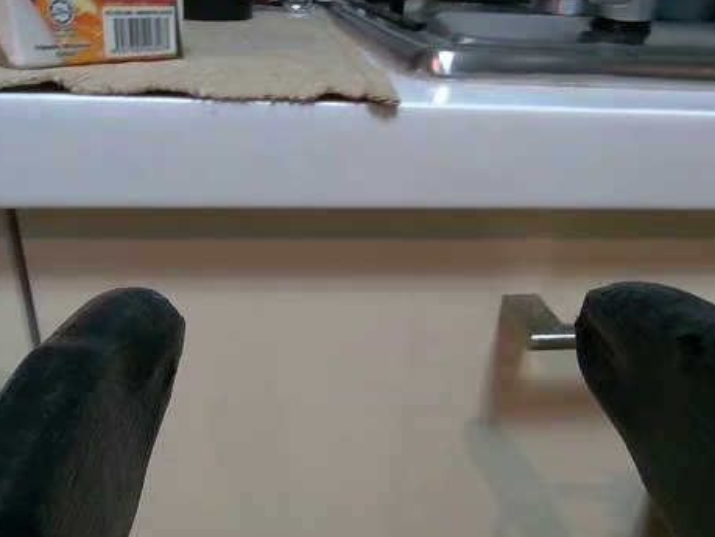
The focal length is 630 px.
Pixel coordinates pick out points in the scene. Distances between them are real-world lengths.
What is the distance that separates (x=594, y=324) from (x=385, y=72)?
0.17 meters

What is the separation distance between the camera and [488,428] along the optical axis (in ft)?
0.95

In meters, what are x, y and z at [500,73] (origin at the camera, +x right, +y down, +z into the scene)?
(0.056, -0.077, 0.249)

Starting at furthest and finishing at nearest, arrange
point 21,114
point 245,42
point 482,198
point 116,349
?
point 245,42 → point 482,198 → point 21,114 → point 116,349

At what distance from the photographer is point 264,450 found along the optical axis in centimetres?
27.8

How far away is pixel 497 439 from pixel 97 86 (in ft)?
0.74

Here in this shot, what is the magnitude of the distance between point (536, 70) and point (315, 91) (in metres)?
0.10

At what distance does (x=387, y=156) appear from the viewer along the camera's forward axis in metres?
0.21

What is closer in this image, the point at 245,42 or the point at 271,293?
the point at 271,293

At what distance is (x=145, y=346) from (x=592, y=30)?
0.872ft

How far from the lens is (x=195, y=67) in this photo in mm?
229

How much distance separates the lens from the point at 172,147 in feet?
0.64

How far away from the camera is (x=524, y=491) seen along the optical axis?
31.1cm

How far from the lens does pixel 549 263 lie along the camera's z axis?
25.1cm

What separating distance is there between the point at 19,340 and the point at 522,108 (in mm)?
206

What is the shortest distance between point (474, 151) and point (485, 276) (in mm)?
60

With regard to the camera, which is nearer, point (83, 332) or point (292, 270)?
point (83, 332)

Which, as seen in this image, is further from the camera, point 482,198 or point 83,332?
point 482,198

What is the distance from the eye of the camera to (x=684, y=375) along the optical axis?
78 millimetres

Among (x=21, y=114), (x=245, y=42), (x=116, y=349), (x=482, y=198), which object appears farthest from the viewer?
(x=245, y=42)

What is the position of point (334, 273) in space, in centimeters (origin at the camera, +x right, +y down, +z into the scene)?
(-0.9, 0.2, 24.1)

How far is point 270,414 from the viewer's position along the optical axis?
0.27m

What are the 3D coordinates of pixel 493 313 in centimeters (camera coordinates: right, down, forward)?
(5.5, 1.8, 26.0)
